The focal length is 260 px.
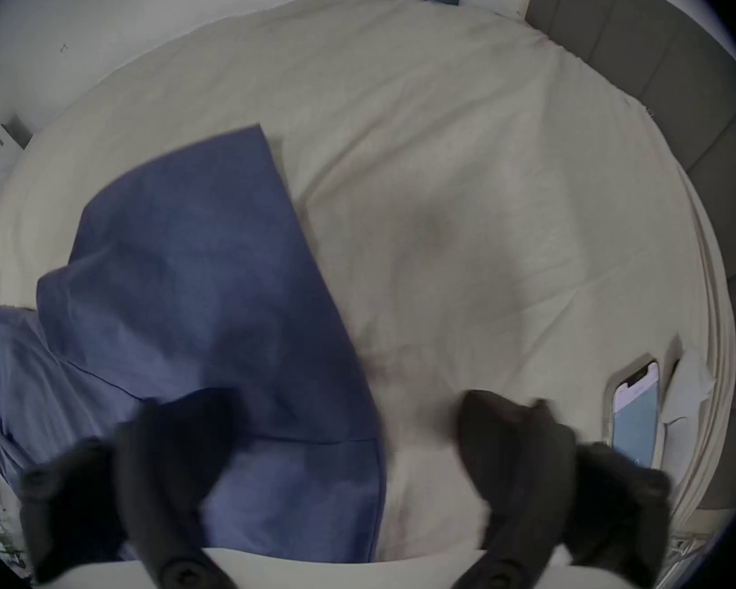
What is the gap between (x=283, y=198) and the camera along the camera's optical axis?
125 mm

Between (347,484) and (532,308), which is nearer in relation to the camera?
(347,484)

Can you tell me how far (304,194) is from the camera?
0.128 m

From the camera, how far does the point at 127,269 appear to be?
105 millimetres

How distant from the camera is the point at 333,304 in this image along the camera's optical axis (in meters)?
0.115

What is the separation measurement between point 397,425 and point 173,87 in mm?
394

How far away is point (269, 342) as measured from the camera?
109 mm

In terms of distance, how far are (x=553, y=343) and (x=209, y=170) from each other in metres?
0.223

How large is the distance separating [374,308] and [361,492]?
0.087 m

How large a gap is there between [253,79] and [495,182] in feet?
0.755

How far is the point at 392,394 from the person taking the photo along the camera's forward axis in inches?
4.23

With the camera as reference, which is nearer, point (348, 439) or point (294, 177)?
point (348, 439)

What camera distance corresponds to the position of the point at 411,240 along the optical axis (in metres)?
0.124

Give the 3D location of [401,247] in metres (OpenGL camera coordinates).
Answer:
(0.016, 0.023, -0.123)

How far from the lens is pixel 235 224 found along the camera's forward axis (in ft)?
0.393

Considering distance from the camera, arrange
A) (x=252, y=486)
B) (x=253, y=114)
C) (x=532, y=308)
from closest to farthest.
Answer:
(x=252, y=486) → (x=532, y=308) → (x=253, y=114)

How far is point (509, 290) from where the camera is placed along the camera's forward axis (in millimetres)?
119

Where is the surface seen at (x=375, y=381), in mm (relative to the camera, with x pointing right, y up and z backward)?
(4, -38, -109)

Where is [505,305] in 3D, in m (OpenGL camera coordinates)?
(0.069, -0.006, -0.117)

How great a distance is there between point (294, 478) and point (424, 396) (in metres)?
0.071

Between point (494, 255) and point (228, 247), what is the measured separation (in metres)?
0.138

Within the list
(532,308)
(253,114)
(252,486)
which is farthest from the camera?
(253,114)

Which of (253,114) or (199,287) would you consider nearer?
(199,287)
